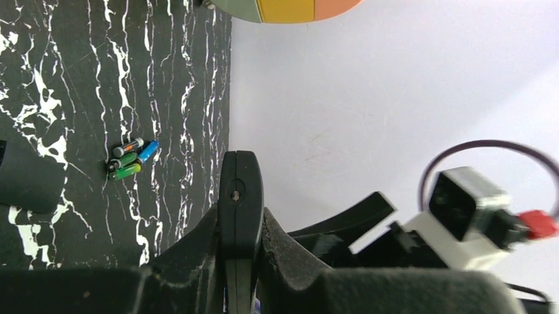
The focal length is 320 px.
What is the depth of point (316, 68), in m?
0.70
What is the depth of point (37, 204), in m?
0.23
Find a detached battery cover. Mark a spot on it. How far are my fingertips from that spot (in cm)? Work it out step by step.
Where the fingertips would meet: at (241, 210), depth ≈ 14.9 cm
Detached battery cover: at (23, 180), depth ≈ 21.4 cm
Ahead = object depth - fingertip depth = 21.4 - 14.9 = 6.5 cm
Right of the fingertips ≈ -14.9 cm
Down from the fingertips ≈ -1.2 cm
Distance = sqrt(ahead^2 + right^2 + down^2) = sqrt(6.5^2 + (-14.9)^2 + (-1.2)^2) = 16.3 cm
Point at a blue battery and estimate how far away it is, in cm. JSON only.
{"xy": [149, 150], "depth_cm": 36.9}
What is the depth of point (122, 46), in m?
0.32
